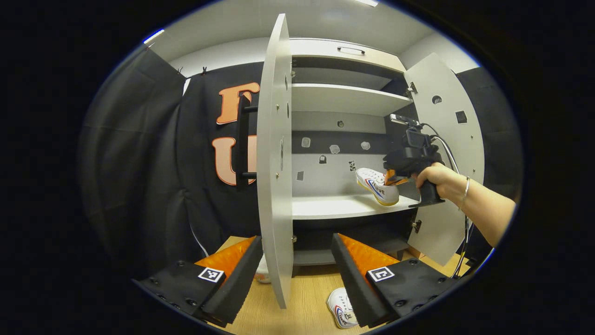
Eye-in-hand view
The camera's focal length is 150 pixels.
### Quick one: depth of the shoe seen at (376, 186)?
413 millimeters.

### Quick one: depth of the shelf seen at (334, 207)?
459 millimeters.

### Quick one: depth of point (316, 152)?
702 millimeters.

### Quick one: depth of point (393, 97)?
418 millimeters.

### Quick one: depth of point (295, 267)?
488 millimeters.

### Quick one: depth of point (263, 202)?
148 millimeters.

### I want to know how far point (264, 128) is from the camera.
145 millimeters.

